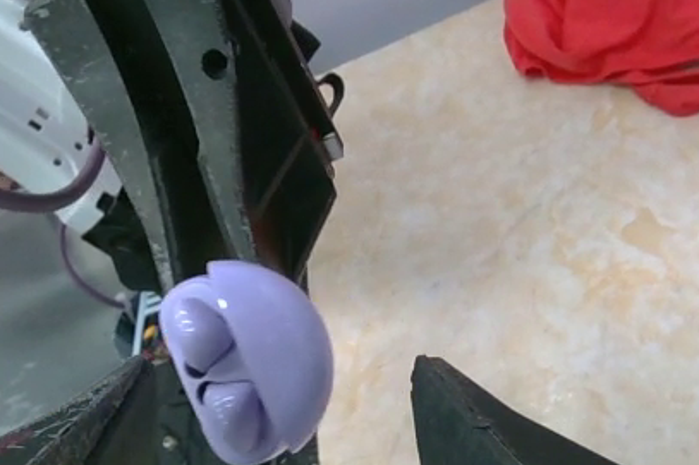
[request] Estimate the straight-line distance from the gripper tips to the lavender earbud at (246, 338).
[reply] 0.5 inches
